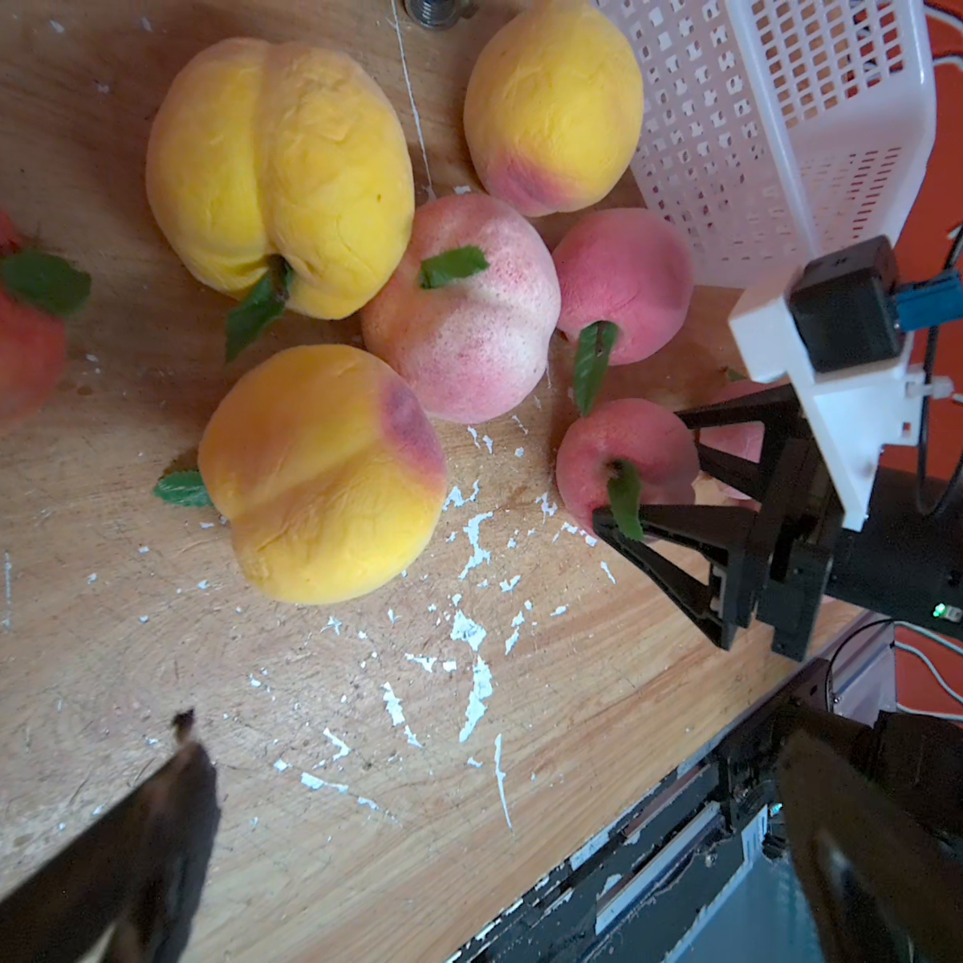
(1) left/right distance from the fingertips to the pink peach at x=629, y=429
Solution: Probably 0.075 m right.
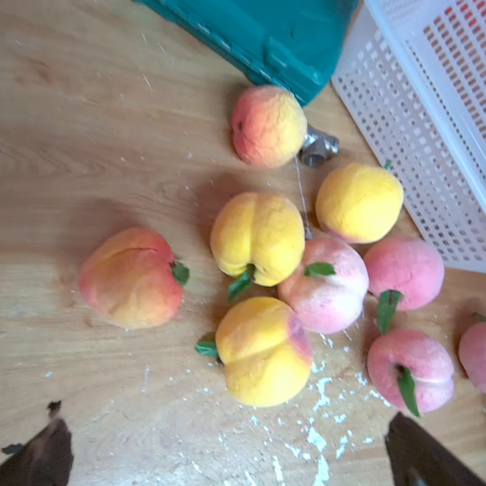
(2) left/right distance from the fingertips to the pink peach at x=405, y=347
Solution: Probably 0.179 m right.
